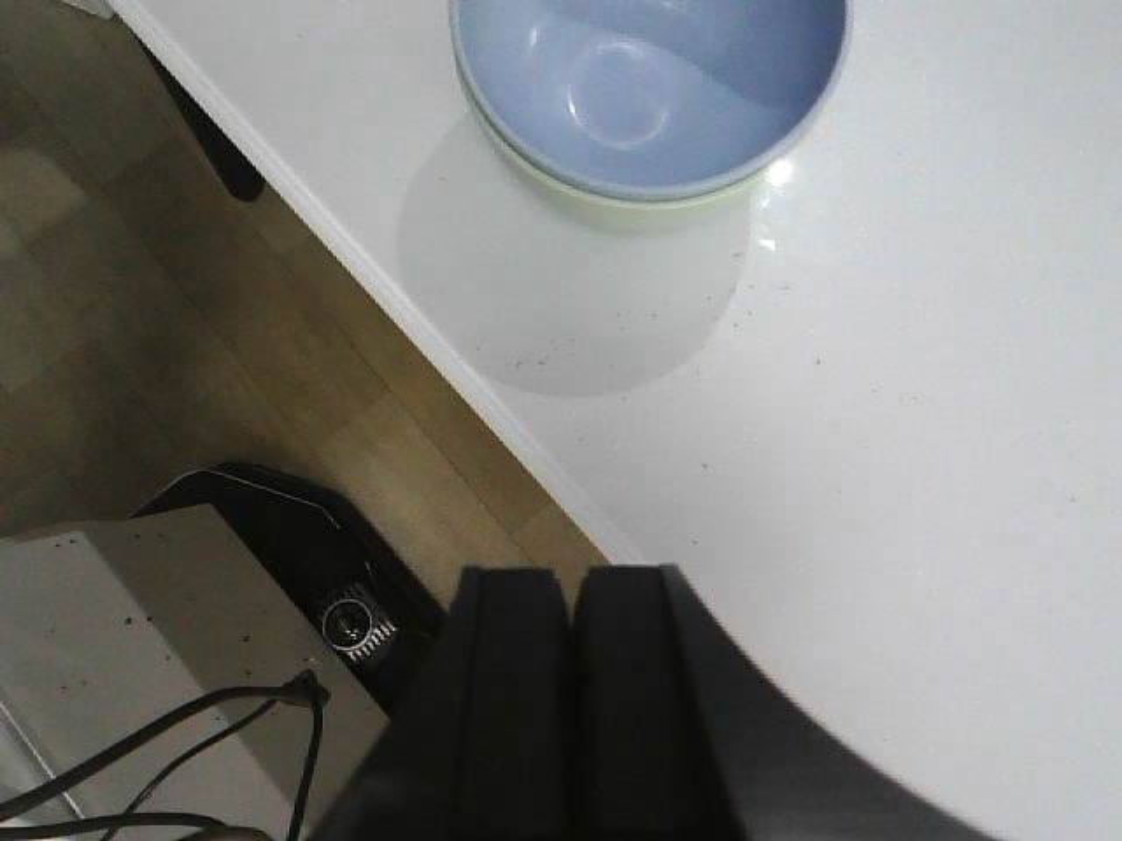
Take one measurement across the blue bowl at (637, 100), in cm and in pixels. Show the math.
Physical span ≈ 11.8 cm
Edge pixels: (472, 100), (819, 100)
Apparent span = 819 − 472 = 347 px
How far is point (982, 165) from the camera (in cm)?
36.7
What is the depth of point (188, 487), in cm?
99.0
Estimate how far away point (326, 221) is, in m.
0.355
